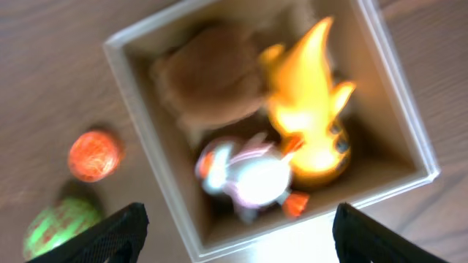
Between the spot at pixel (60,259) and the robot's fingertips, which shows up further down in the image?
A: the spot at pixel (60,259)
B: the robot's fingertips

A

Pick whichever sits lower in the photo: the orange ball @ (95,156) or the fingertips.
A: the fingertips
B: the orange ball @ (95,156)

A

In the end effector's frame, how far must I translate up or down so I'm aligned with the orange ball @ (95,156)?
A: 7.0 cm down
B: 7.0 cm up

A

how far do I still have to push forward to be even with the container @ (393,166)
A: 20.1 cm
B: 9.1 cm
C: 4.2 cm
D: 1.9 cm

B

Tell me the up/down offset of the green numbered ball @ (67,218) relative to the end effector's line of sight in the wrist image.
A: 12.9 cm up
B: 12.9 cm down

B

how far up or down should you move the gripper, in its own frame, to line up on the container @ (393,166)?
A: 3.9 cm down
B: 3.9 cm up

A

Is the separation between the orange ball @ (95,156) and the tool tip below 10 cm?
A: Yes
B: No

B

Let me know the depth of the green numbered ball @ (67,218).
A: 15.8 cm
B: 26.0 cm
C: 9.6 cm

B

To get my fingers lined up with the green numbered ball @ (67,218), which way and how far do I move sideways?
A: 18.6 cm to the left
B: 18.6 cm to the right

A

